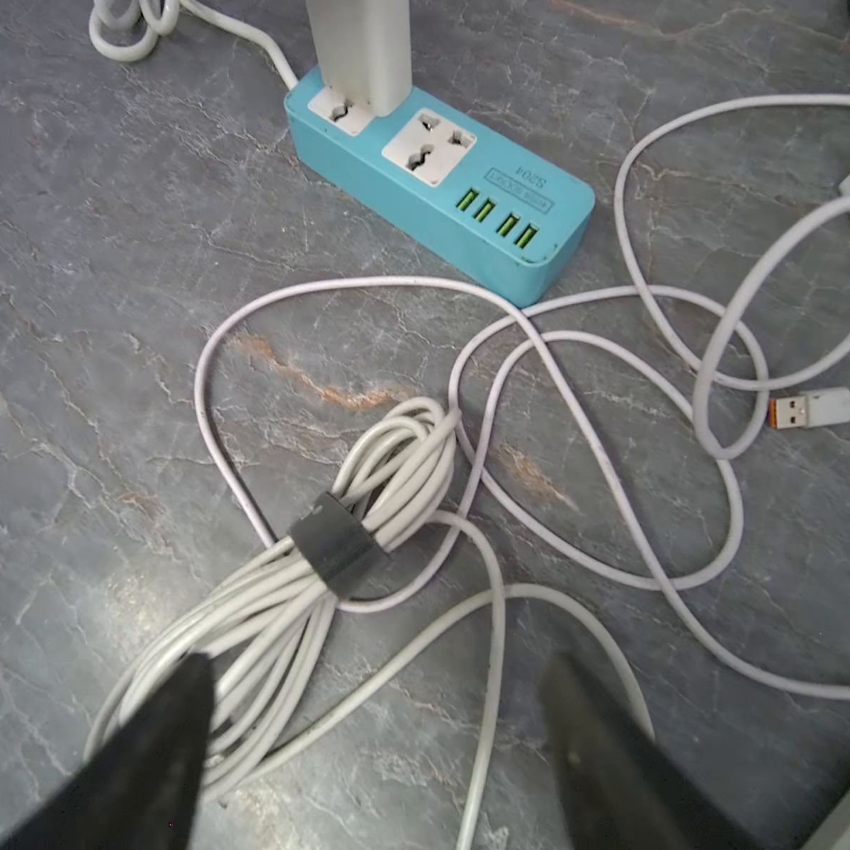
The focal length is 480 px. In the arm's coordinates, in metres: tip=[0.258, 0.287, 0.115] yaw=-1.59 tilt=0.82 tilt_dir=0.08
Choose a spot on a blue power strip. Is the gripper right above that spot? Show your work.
Blue power strip: at (501, 219)
Going straight down, the gripper lands at: (399, 646)
Error right in the image ≈ 0.048 m
Error up in the image ≈ 0.163 m
Image right, in the arm's axes = (cos(yaw), sin(yaw)) = (cos(-1.59), sin(-1.59)) = (-0.019, -1.000)
Image up, in the arm's axes = (-sin(yaw), cos(yaw)) = (1.000, -0.019)
Move = error right × image right + error up × image up = 0.048 × (-0.019, -1.000) + 0.163 × (1.000, -0.019) = (0.162, -0.051) m
New position = tip + move = (0.258, 0.287) + (0.162, -0.051) = (0.420, 0.236) m
Length of the move = √(0.162² + (-0.051)²) = 0.170 m
Lined up (within 0.02 m)? 0.170 ≥ 0.02, so no
